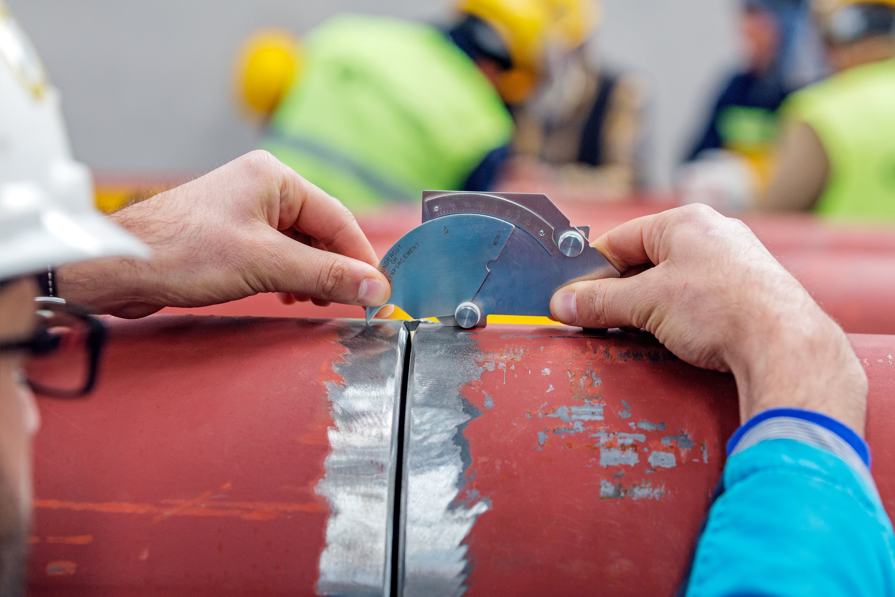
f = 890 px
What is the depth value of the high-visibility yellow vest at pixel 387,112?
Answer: The high-visibility yellow vest at pixel 387,112 lies at roughly 1.7 metres from the camera.
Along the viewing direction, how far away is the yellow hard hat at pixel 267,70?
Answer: The picture puts the yellow hard hat at pixel 267,70 at a depth of 2.4 metres.
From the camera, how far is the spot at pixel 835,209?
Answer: Measured from the camera, the spot at pixel 835,209 is 1.7 metres away.
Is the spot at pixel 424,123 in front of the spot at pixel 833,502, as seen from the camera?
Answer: no
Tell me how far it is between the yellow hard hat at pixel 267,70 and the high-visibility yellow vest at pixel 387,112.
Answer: As the crow flies, the yellow hard hat at pixel 267,70 to the high-visibility yellow vest at pixel 387,112 is 0.8 metres.
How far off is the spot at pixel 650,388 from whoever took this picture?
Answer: The camera is separated from the spot at pixel 650,388 by 0.8 metres.
